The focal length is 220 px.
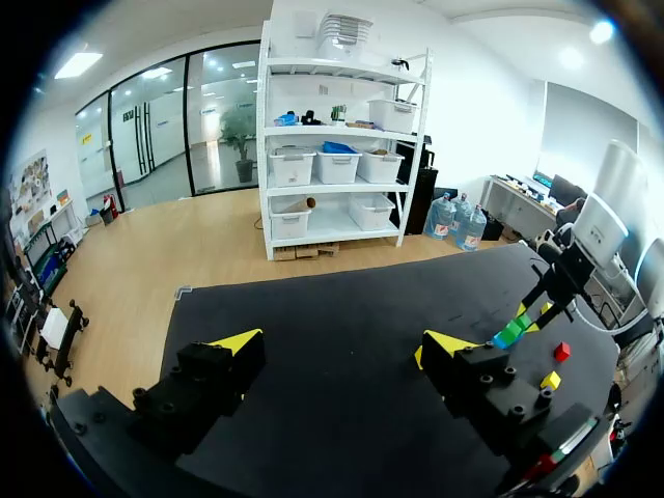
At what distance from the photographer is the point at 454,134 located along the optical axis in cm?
191.4

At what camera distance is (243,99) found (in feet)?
6.760

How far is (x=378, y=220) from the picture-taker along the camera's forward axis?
1.769m

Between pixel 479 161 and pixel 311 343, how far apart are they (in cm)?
286.6

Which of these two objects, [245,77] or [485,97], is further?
[245,77]

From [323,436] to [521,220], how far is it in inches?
142.85

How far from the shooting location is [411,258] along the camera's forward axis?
1808 mm

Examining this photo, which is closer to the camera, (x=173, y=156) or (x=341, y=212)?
(x=341, y=212)

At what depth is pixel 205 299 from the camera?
36.2 centimetres

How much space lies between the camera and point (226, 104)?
2025 millimetres

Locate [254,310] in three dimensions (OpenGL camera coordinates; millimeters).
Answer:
(-157, -103, -362)

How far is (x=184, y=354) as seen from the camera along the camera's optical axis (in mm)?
60

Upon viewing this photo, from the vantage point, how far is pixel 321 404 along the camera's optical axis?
0.242 m

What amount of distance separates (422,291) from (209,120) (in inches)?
122.54

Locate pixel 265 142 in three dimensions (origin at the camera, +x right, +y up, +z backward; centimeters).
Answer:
(-47.2, 68.2, -116.2)

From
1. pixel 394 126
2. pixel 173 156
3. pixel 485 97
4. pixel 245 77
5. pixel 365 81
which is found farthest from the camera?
pixel 173 156

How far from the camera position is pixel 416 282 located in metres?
0.462

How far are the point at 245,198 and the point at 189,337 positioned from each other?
2629mm

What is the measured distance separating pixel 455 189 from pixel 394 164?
1307 mm

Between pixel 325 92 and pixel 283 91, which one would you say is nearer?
pixel 283 91

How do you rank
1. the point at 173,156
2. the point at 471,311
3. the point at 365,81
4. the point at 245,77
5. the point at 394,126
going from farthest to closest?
the point at 173,156 → the point at 245,77 → the point at 365,81 → the point at 394,126 → the point at 471,311

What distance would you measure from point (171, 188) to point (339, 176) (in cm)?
271.6

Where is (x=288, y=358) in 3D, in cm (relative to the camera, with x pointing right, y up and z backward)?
(-8.0, -15.8, -29.6)
